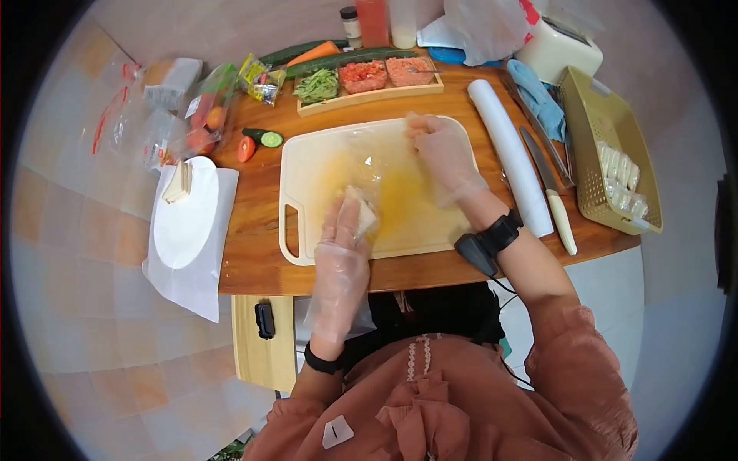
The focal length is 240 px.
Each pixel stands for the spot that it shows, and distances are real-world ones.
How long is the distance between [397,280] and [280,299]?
457mm

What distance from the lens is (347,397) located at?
22.9 cm

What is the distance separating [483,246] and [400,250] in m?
0.119

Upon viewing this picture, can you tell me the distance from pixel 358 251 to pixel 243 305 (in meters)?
0.568

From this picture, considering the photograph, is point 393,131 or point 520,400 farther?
point 393,131

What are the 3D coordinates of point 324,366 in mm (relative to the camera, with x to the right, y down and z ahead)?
(-67, 186, 292)

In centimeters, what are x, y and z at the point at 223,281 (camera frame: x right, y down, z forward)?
(-27.8, 8.6, 37.3)

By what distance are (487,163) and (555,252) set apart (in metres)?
0.196

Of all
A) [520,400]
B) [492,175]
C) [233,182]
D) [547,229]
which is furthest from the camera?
[233,182]

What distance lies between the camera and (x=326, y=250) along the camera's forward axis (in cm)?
28.4

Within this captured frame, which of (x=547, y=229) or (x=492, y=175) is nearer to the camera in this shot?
(x=547, y=229)

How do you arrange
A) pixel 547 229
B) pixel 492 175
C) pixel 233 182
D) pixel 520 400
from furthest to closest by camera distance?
1. pixel 233 182
2. pixel 492 175
3. pixel 547 229
4. pixel 520 400

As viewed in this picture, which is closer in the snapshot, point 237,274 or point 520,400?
point 520,400

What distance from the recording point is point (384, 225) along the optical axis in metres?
0.349

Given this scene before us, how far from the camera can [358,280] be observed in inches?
11.44

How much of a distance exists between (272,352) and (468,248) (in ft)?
2.082

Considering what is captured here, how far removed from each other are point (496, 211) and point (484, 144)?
0.524 feet

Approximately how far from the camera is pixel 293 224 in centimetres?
37.4

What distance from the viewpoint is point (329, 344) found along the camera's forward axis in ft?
0.934

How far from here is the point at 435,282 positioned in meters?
0.335

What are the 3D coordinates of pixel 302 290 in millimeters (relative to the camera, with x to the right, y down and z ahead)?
(-108, 88, 353)

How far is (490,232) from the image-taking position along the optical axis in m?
0.284

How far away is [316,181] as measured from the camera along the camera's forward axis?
1.230 feet
